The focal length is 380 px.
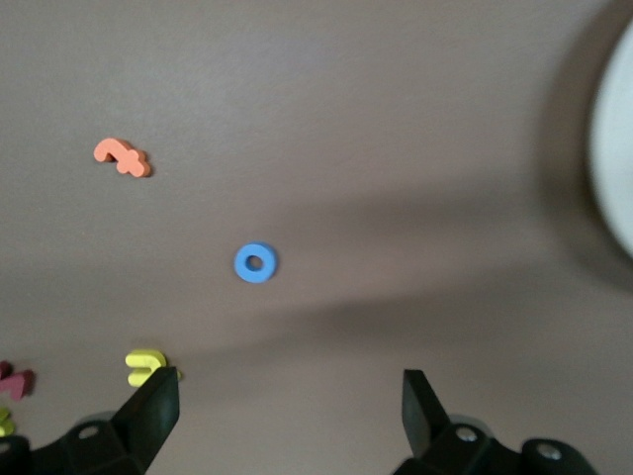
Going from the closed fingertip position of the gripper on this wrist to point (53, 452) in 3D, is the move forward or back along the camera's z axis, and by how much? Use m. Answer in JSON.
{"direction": "back", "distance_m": 0.061}

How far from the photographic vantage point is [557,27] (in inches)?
8.27

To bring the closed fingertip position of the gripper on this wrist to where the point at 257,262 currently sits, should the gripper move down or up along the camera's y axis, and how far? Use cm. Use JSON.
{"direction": "up", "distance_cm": 4.4}

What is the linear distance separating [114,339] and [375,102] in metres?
0.232

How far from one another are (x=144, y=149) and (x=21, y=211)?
0.093 m

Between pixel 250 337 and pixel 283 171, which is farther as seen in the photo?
pixel 250 337

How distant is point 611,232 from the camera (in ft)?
0.760

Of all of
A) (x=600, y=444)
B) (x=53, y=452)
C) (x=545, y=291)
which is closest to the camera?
(x=53, y=452)

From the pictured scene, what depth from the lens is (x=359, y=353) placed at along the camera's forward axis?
0.843 ft

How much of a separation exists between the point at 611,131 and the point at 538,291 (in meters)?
0.101

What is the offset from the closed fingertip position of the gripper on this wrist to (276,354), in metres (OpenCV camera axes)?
(-0.018, 0.019, 0.096)

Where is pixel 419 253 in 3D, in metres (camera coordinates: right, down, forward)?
(0.063, 0.009, 0.241)

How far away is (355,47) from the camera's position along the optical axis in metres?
0.217

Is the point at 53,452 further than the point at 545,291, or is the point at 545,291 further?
the point at 545,291

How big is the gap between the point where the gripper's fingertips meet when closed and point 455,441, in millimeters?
78

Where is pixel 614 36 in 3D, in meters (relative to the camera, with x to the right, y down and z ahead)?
(0.163, -0.112, 0.209)

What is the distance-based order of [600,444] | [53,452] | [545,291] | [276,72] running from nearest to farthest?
1. [53,452]
2. [276,72]
3. [545,291]
4. [600,444]

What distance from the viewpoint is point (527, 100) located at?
8.61 inches

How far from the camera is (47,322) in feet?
0.854

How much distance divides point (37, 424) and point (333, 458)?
219 mm

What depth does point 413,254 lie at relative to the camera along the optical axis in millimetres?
241

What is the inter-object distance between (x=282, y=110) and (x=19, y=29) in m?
0.159

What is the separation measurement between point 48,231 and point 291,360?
0.180 metres

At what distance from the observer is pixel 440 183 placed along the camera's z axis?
9.11 inches

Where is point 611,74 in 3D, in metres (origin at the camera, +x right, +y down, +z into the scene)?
(0.150, -0.084, 0.194)

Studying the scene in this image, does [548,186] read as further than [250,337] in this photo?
No

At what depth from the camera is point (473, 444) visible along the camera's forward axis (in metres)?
0.100
